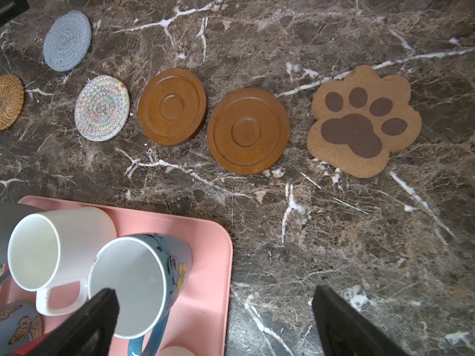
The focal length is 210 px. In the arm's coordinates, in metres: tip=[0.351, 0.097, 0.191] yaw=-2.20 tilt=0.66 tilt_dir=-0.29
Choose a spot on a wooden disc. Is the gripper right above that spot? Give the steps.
Wooden disc: pixel (249, 120)
Going straight down, the gripper lands at: (248, 244)
Error right in the image ≈ 0.008 m
Error up in the image ≈ 0.153 m
Image right, in the arm's axes = (cos(yaw), sin(yaw)) = (cos(-2.20), sin(-2.20)) = (-0.589, -0.808)
Image up, in the arm's axes = (-sin(yaw), cos(yaw)) = (0.808, -0.589)
Move = error right × image right + error up × image up = 0.008 × (-0.589, -0.808) + 0.153 × (0.808, -0.589) = (0.119, -0.097) m
New position = tip + move = (0.351, 0.097) + (0.119, -0.097) = (0.470, 0.000) m
Distance to move = √(0.119² + (-0.097)²) = 0.154 m
Lined up (within 0.02 m)? 0.154 ≥ 0.02, so no
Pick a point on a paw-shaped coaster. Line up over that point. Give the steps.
Paw-shaped coaster: pixel (368, 124)
Going straight down, the gripper lands at: (248, 244)
Error right in the image ≈ 0.146 m
Error up in the image ≈ 0.133 m
Image right, in the arm's axes = (cos(yaw), sin(yaw)) = (cos(-2.20), sin(-2.20)) = (-0.589, -0.808)
Image up, in the arm's axes = (-sin(yaw), cos(yaw)) = (0.808, -0.589)
Move = error right × image right + error up × image up = 0.146 × (-0.589, -0.808) + 0.133 × (0.808, -0.589) = (0.021, -0.196) m
New position = tip + move = (0.351, 0.097) + (0.021, -0.196) = (0.372, -0.099) m
Distance to move = √(0.021² + (-0.196)²) = 0.197 m
Lined up before the move (within 0.02 m)? 0.197 ≥ 0.02, so no
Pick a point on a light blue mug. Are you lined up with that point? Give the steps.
Light blue mug: pixel (143, 263)
Going straight down, the gripper lands at: (248, 244)
Error right in the image ≈ -0.126 m
Error up in the image ≈ -0.020 m
Image right, in the arm's axes = (cos(yaw), sin(yaw)) = (cos(-2.20), sin(-2.20)) = (-0.589, -0.808)
Image up, in the arm's axes = (-sin(yaw), cos(yaw)) = (0.808, -0.589)
Move = error right × image right + error up × image up = -0.126 × (-0.589, -0.808) + (-0.020) × (0.808, -0.589) = (0.058, 0.114) m
New position = tip + move = (0.351, 0.097) + (0.058, 0.114) = (0.409, 0.211) m
Distance to move = √(0.058² + 0.114²) = 0.128 m
Lined up (within 0.02 m)? 0.128 ≥ 0.02, so no
